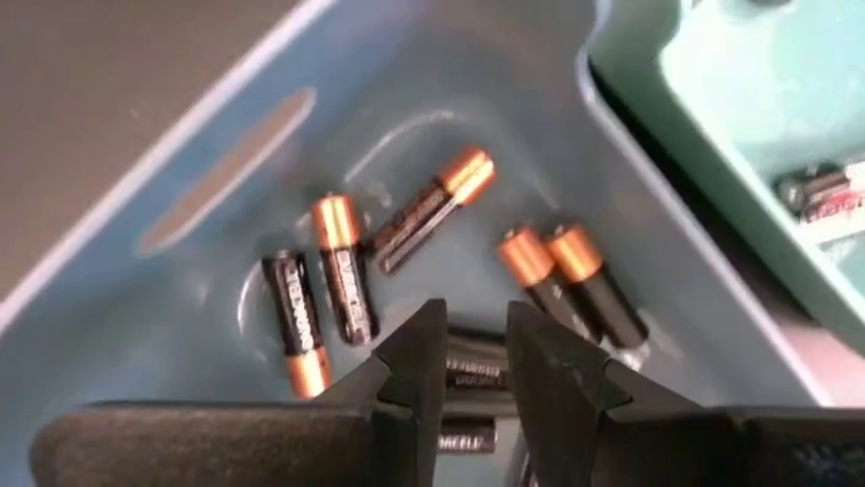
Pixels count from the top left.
Q: If this photo were flipped left-to-right, would the black-and-copper battery at pixel (334, 218) be to the right or left of the black AA battery at pixel (466, 433)?
A: right
Q: Suppose the black AA battery at pixel (466, 433) was accidentally set down in the black-and-copper battery at pixel (334, 218)'s spot. To return it, should it go left or right in this view?
A: right
